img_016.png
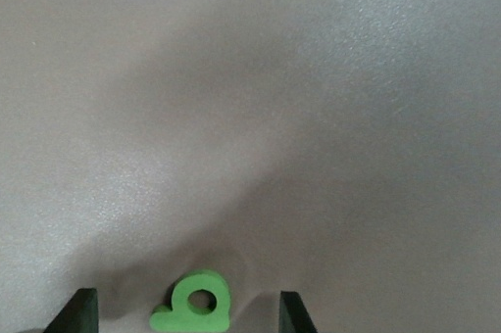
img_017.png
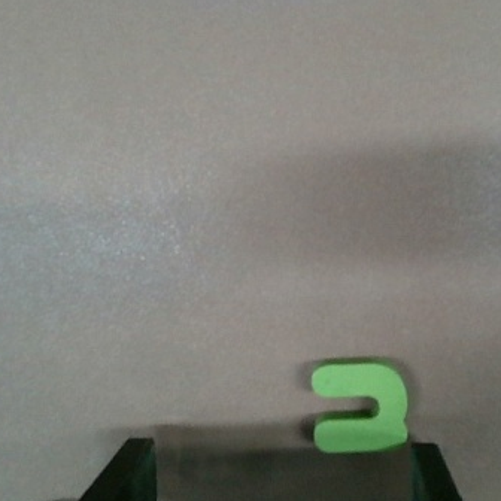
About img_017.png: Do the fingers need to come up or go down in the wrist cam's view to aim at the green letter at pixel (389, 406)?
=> up
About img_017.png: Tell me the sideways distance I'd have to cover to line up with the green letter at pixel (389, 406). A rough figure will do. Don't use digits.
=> three centimetres right
